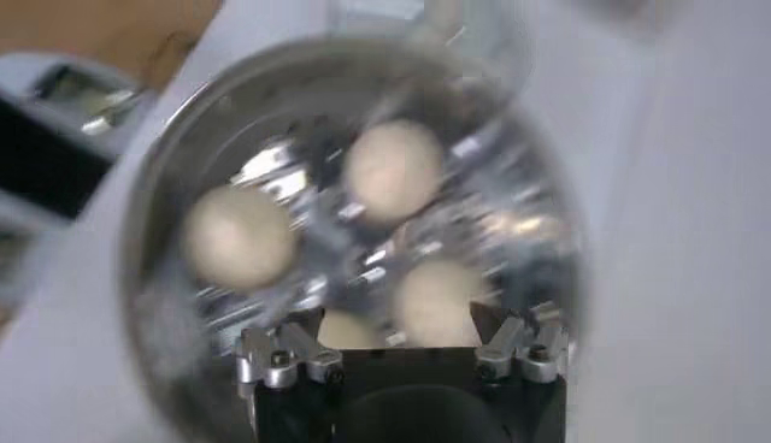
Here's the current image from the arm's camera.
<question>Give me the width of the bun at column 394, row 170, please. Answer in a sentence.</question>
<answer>The breadth of the bun at column 394, row 170 is about 7.7 cm.</answer>
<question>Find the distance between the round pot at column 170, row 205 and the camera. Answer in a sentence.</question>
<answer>Along the camera's viewing axis, the round pot at column 170, row 205 is 26.3 cm out.</answer>
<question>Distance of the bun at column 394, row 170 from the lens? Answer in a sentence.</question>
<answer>From the viewpoint of this photo, the bun at column 394, row 170 is 28.9 cm away.</answer>
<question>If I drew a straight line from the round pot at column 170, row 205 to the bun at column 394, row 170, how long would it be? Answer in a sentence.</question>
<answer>The direct distance between the round pot at column 170, row 205 and the bun at column 394, row 170 works out to 15.4 cm.</answer>
